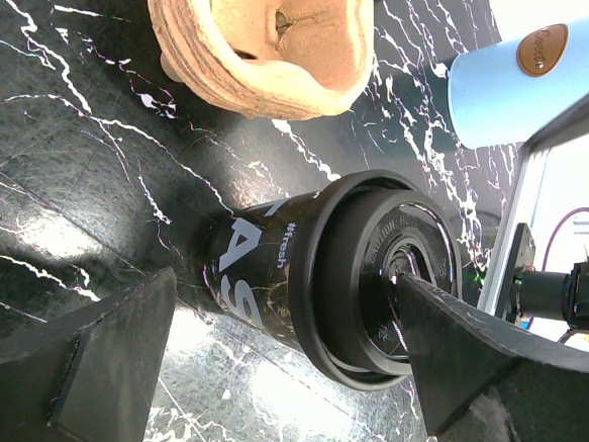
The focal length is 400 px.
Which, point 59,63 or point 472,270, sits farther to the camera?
point 472,270

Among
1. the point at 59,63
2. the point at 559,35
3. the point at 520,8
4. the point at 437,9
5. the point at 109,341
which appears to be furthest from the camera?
the point at 520,8

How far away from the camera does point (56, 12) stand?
165 mm

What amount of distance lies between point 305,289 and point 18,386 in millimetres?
84

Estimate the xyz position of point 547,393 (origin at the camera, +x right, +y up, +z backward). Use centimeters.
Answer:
(4.1, -2.8, -6.2)

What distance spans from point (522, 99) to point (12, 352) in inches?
16.80

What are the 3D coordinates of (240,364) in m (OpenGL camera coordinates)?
(-0.031, -0.084, -0.228)

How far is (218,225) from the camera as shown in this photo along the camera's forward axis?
0.217 metres

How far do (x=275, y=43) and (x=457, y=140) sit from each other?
0.958ft

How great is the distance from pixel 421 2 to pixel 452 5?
6.9cm

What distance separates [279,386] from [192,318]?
0.268ft

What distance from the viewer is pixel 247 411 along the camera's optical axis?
0.758 ft

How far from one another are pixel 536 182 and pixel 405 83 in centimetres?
40.8

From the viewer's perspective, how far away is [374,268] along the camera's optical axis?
0.136m

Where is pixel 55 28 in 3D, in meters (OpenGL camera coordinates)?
(-0.100, 0.080, -0.164)

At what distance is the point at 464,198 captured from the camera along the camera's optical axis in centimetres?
44.5

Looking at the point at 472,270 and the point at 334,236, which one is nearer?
the point at 334,236

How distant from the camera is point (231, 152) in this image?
22.6 centimetres

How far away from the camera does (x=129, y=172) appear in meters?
0.185

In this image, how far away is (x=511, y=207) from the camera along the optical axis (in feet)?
1.823

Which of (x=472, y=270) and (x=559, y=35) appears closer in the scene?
(x=559, y=35)

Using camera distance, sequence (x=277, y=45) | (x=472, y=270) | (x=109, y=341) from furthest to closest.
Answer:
1. (x=472, y=270)
2. (x=277, y=45)
3. (x=109, y=341)

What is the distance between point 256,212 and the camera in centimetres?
18.8
